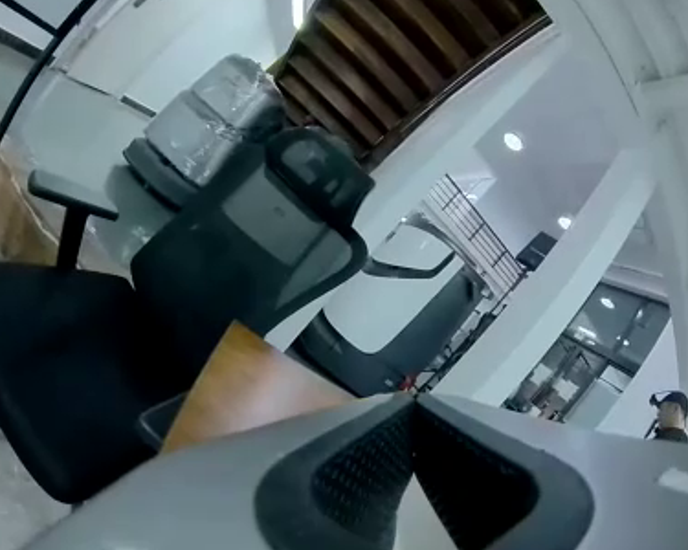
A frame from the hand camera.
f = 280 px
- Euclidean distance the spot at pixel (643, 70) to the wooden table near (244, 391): 8 feet
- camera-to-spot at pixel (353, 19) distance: 6 feet
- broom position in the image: not visible
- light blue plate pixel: light blue plate not visible
